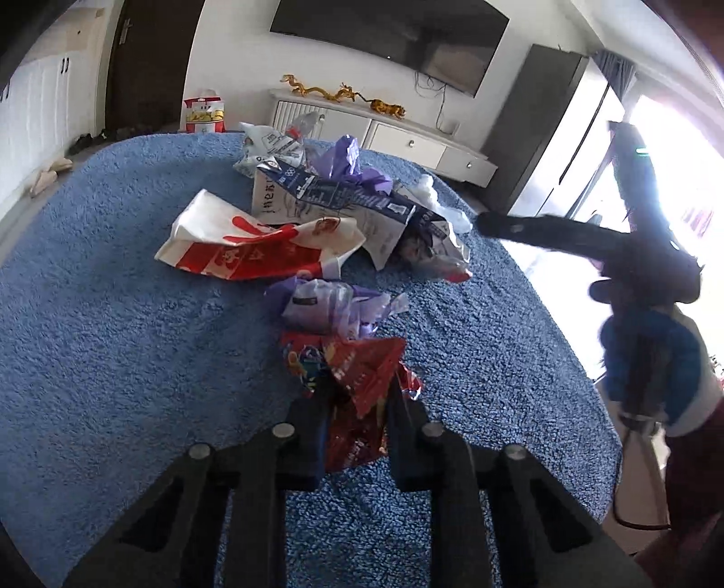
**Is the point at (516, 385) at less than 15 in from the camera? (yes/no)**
yes

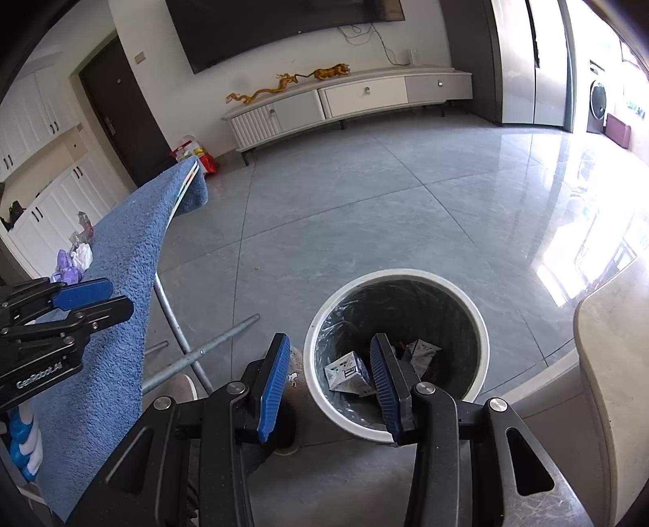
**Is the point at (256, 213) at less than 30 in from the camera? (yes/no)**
no

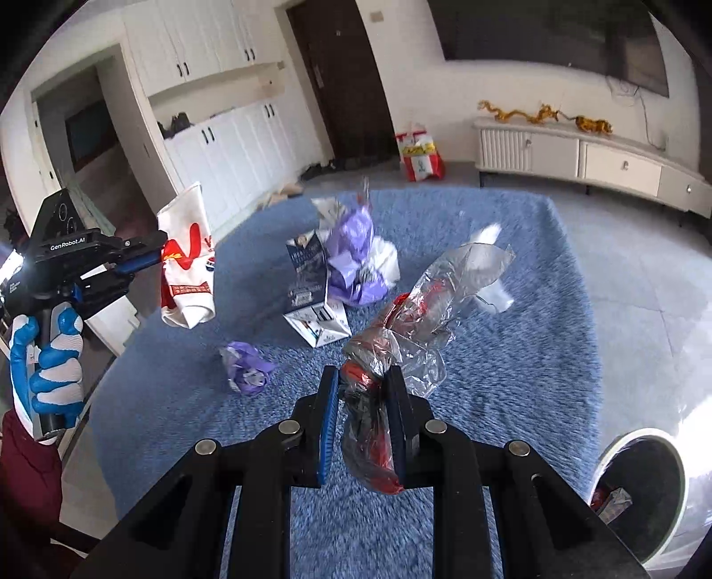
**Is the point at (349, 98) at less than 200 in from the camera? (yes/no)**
yes

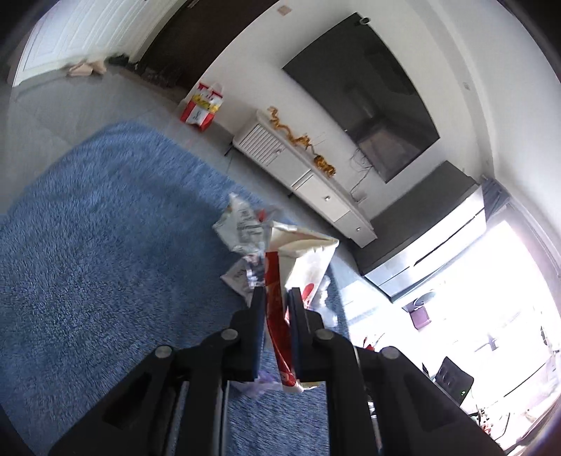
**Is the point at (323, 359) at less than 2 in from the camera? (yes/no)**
no

